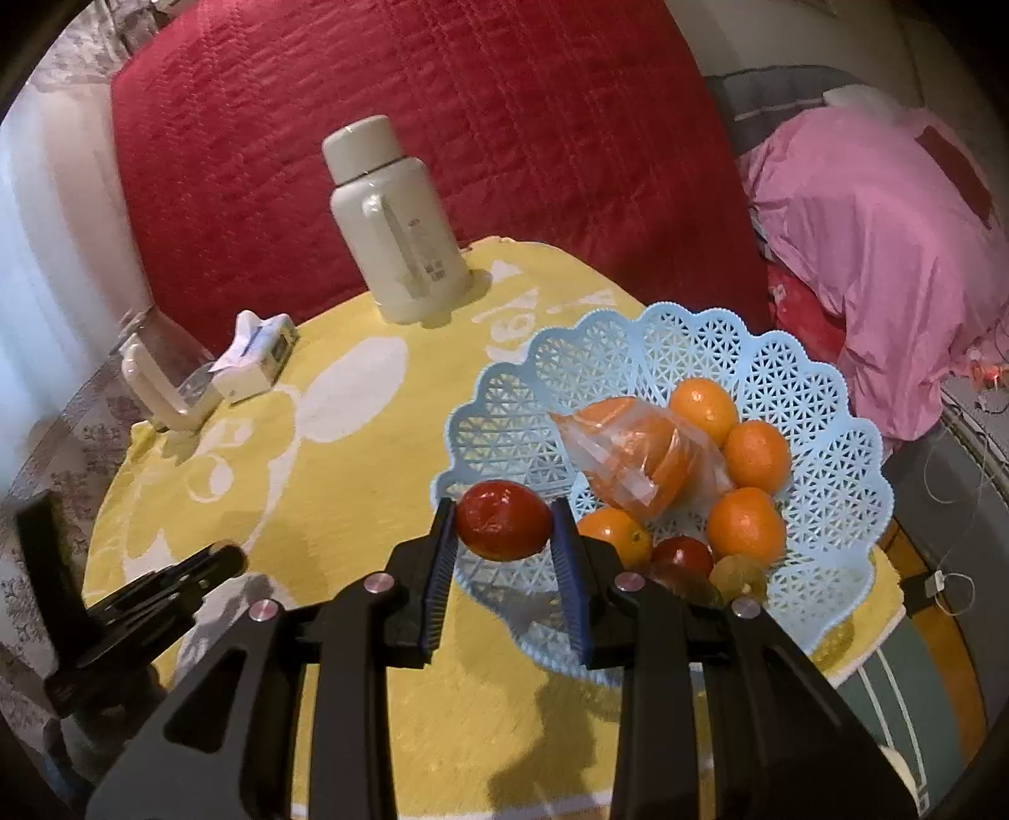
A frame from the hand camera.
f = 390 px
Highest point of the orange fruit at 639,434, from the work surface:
6.2cm
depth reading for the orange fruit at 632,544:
13.9cm
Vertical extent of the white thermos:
22.3cm
